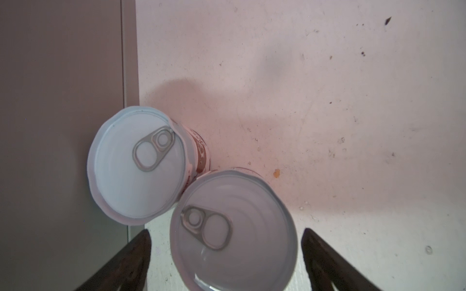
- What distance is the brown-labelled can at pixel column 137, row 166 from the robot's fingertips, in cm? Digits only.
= 7.0
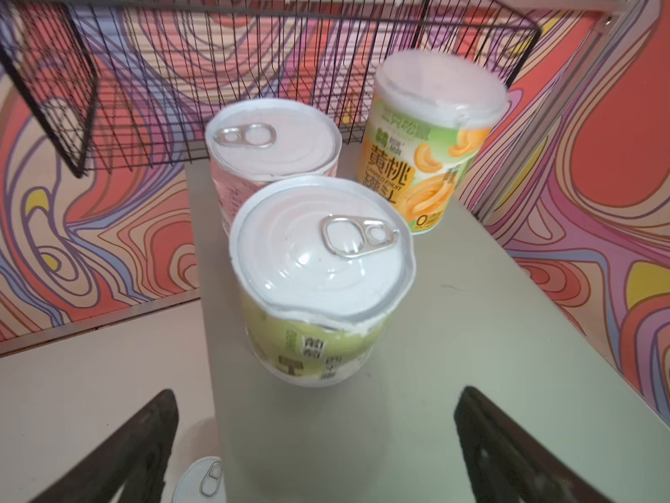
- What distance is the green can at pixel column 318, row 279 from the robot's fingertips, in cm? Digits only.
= 4.1
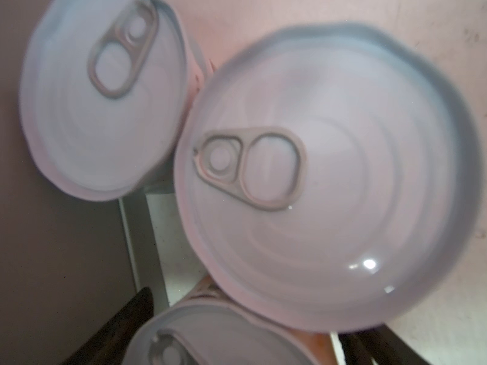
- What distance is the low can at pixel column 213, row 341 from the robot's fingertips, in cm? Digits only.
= 3.4
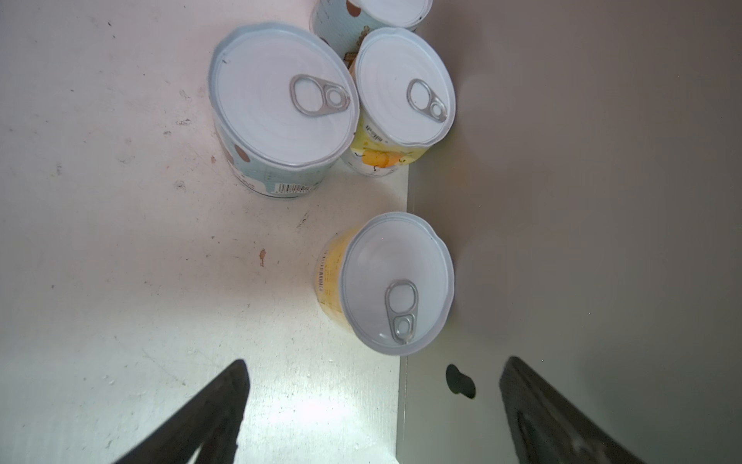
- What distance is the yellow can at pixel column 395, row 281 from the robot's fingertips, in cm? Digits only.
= 5.9
